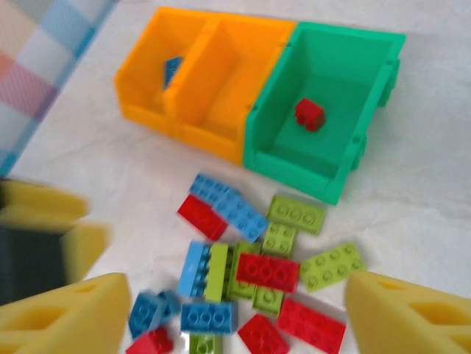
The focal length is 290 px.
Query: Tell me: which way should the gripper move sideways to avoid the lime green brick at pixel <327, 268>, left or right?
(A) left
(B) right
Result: A
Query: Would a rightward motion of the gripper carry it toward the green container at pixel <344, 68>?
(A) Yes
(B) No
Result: A
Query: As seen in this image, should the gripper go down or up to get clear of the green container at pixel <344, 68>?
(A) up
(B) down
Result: B
